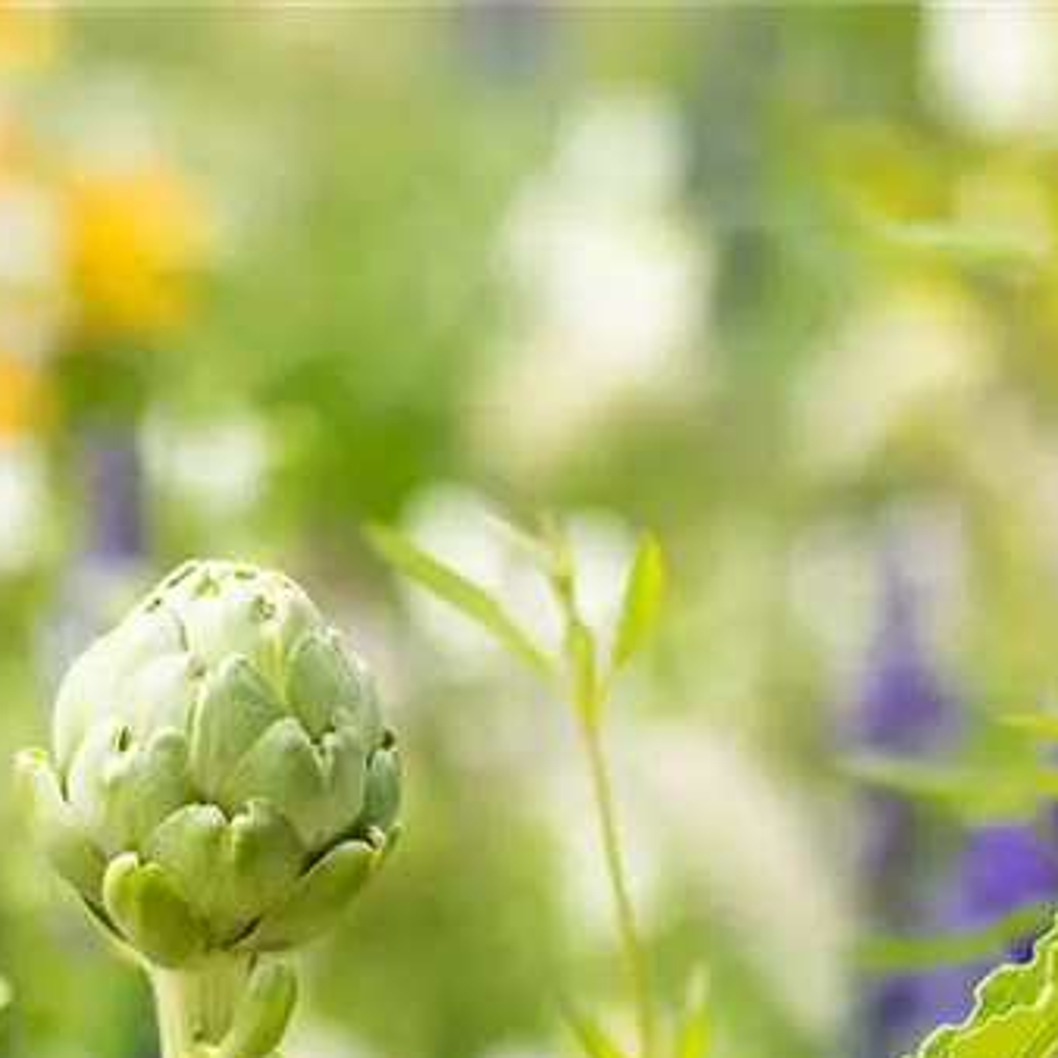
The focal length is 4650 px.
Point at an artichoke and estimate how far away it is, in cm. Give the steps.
Position in the image: (214, 771)
Edge pixels: (173, 965), (258, 571)
Size in pixels = sqrt((258 - 173)^2 + (965 - 571)^2) = 403 px
Physical size ≈ 8.1 cm
Distance = focal length * physical size / size in pixels = 4650 * 8.1 / 403 = 93.5 cm
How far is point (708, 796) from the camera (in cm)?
194.0
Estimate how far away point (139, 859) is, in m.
0.936
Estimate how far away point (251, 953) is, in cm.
95.9
